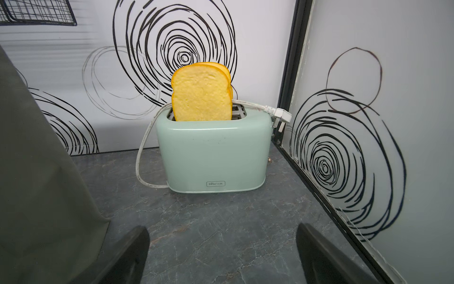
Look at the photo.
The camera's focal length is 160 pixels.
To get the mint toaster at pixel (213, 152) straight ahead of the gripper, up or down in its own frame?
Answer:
down
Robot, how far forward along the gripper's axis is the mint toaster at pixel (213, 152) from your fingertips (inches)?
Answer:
7.4
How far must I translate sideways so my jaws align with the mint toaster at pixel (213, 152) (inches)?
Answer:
left: 0.7
